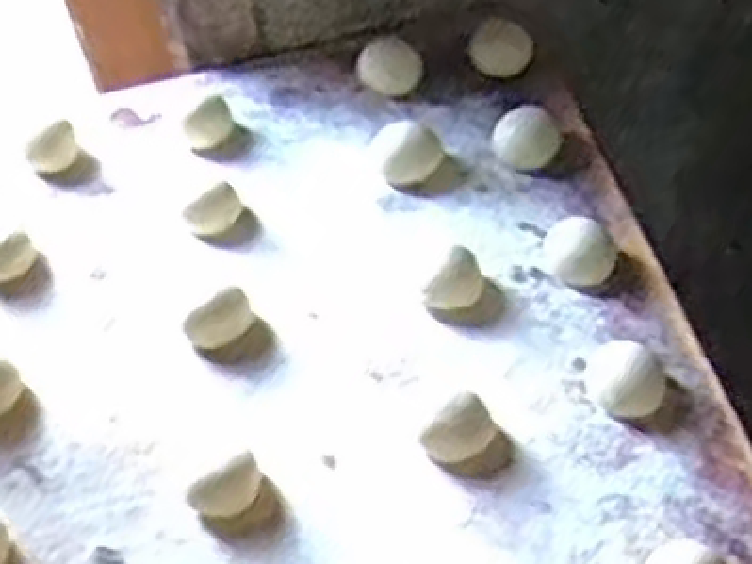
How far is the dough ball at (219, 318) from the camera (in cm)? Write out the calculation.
Endpoints: (189, 342), (249, 300)
True span ≈ 3.3 cm
Span in the image = √((249 - 189)² + (342 - 300)²) = 73 px
Focal length ≈ 1210 px
Distance = focal length × true span / span in the image = 1210 × 3.3 / 73 = 54.7 cm
